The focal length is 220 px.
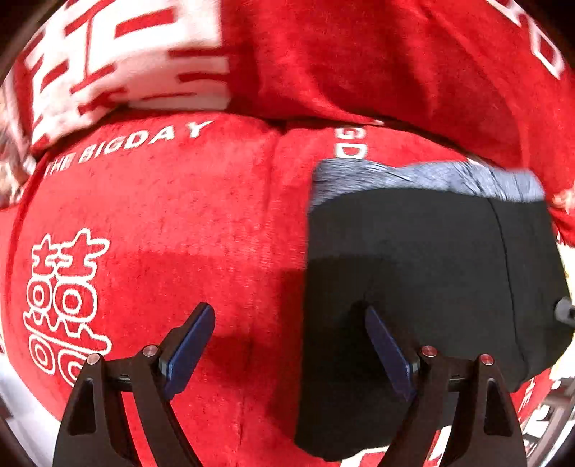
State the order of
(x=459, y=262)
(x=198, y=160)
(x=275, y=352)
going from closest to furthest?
(x=459, y=262) < (x=275, y=352) < (x=198, y=160)

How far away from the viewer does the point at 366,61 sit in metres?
0.153

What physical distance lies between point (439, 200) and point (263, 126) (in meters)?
0.216

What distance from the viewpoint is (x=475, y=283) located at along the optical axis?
0.112 m

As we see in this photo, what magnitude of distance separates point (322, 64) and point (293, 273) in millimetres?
208

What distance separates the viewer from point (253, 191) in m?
0.210

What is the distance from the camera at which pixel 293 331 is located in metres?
0.168

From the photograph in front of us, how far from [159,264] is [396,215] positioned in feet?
0.616

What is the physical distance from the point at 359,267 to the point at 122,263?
0.195 metres

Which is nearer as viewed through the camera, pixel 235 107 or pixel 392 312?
pixel 392 312

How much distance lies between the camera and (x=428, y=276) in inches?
4.50

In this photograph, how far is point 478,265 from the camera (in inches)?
4.57

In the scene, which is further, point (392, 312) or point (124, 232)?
point (124, 232)

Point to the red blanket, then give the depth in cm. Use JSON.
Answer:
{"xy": [200, 222], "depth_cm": 18.7}

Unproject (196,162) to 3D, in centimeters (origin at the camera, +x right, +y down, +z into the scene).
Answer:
(-9.6, -8.4, 20.4)

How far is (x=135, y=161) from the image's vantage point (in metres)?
0.190

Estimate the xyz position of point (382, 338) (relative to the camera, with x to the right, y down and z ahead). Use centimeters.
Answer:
(4.1, 4.2, 8.6)

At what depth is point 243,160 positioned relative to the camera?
0.713 ft
